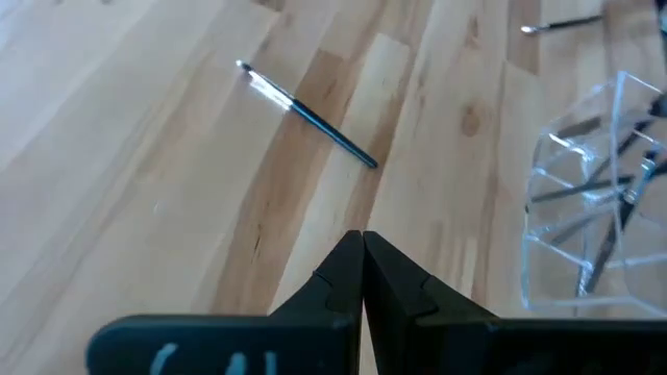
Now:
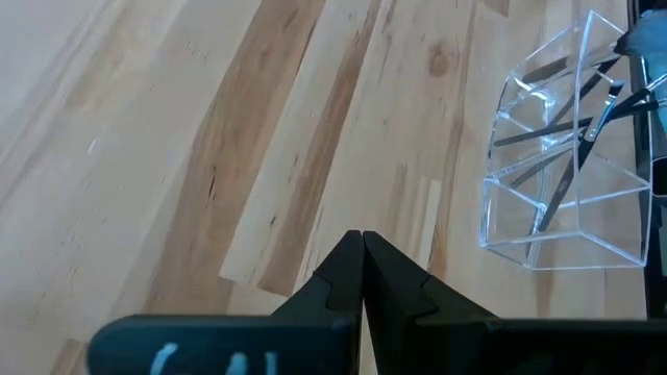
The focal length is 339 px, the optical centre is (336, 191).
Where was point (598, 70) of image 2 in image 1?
[635, 129]
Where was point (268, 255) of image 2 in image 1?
hidden
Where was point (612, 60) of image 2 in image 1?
[648, 121]
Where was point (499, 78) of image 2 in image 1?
[533, 134]
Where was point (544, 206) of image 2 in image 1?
[590, 265]
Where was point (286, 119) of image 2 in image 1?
[325, 180]
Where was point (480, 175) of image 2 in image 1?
[519, 233]
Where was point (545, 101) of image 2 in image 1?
[584, 156]
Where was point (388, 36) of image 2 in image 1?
[420, 100]
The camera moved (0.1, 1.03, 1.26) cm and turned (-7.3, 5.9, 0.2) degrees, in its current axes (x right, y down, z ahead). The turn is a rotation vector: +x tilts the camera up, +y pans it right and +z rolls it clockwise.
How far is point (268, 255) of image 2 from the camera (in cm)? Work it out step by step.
In image 1: hidden, so can't triangulate
Estimated depth ≈ 20.6 cm
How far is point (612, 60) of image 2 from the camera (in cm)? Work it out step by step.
In image 1: (648, 121)
Lens distortion: small
Without the rotation = (648, 121) rotated by (7.3, -5.9, -0.2) degrees = (597, 81)
Disparity in y = 81 - 60 = 21 px
Pixels from centre = 81 - 191 = -110 px
Depth = (focal length · move down - pixels from centre · move ahead) / disparity = (339 · 1.03 - (-110) · 1.26) / 21 = (349.17 - (-138.6)) / 21 = 487.77 / 21 = 23.2 cm
